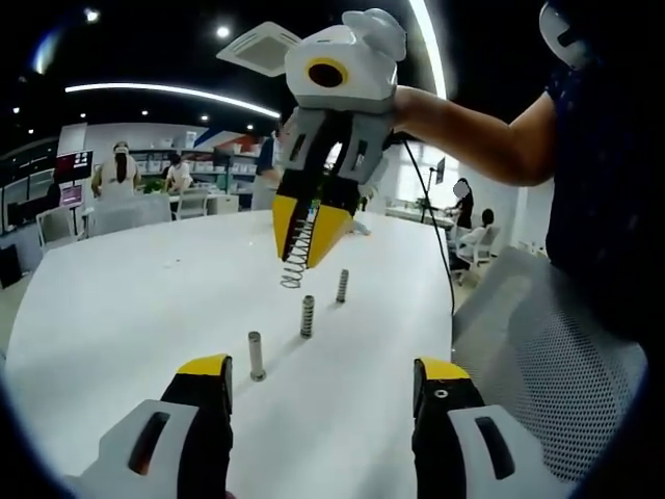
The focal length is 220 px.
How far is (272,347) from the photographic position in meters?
0.246

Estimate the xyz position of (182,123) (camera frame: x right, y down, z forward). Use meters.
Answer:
(-3.193, -2.932, 3.318)

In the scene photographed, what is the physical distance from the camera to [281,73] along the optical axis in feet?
7.239

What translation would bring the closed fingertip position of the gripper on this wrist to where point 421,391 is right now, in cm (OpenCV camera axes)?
(3.6, -0.1, -4.0)

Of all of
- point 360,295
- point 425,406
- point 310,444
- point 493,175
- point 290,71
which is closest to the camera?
point 425,406

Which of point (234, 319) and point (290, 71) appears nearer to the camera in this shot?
point (290, 71)

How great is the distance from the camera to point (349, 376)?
0.215 m

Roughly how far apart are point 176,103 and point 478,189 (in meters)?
6.781

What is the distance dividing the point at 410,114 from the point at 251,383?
0.322 m

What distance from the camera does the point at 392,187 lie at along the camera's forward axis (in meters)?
4.649

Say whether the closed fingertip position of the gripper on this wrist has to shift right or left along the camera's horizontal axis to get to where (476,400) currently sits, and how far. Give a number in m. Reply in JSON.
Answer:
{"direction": "right", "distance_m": 0.053}

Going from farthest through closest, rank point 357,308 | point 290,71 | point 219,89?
1. point 219,89
2. point 357,308
3. point 290,71

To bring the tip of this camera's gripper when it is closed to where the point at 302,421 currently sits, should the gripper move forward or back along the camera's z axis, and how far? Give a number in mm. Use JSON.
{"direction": "forward", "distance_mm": 39}

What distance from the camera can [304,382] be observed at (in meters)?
0.202

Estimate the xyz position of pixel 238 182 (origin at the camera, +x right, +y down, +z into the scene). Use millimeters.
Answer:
(-1929, -1605, 4226)

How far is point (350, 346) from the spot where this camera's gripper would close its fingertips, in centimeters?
16.3

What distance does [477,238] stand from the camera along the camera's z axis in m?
2.654

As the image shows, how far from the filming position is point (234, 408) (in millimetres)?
153

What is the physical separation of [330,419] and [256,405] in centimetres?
7.0

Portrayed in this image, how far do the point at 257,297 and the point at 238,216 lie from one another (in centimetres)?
90.5

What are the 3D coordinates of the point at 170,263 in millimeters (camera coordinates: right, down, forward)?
(-384, 15, 435)

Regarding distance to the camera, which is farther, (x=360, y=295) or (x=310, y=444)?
(x=360, y=295)

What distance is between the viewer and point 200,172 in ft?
12.845

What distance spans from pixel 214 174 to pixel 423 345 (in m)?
4.849

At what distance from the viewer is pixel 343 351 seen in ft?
0.835

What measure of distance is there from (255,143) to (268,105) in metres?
1.215

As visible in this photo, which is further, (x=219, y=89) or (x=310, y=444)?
(x=219, y=89)
